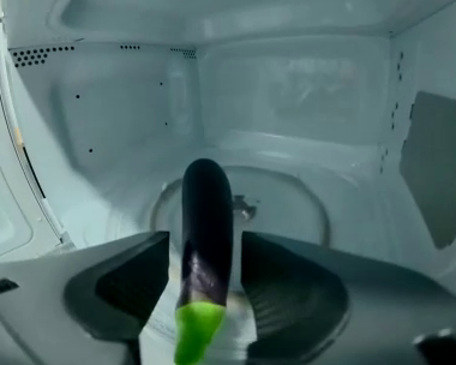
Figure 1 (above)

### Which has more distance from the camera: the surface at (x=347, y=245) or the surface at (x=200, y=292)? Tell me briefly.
The surface at (x=347, y=245) lies farther out.

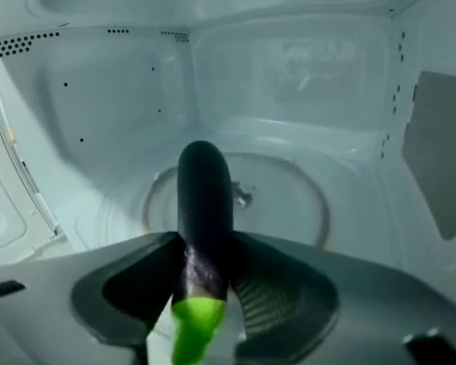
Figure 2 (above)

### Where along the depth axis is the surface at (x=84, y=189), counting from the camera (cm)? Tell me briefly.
It's 16.7 centimeters away.

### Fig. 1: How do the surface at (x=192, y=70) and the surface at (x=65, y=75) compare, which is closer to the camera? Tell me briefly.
Should be the surface at (x=65, y=75).

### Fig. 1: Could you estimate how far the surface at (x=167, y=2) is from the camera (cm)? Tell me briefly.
10.7 centimeters or so.

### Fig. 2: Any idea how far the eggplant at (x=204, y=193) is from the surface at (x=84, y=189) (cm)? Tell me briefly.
That's roughly 15.2 centimeters.

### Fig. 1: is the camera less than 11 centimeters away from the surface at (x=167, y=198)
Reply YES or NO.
NO

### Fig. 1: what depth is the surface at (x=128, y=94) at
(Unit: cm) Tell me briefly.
I'd estimate 18.8 centimeters.

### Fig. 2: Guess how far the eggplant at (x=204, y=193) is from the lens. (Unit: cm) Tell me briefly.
It's roughly 11.5 centimeters from the lens.

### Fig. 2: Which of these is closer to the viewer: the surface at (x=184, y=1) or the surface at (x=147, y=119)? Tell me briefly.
That's the surface at (x=184, y=1).

